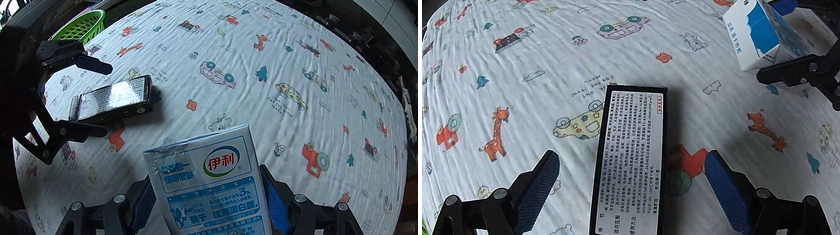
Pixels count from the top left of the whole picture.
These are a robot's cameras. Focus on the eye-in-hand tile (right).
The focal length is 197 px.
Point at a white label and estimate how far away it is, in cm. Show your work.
Location: (627, 173)
Edge pixels: (602, 162), (661, 166)
Apparent size = sqrt((661 - 602)**2 + (166 - 162)**2) = 59 px
Actual size ~ 3.6 cm
Depth = focal length * actual size / apparent size = 197 * 3.6 / 59 = 12.0 cm
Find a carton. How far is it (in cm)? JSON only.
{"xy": [761, 33], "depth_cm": 11.6}
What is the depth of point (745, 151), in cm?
14.0
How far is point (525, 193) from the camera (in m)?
0.07
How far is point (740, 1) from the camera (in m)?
0.14
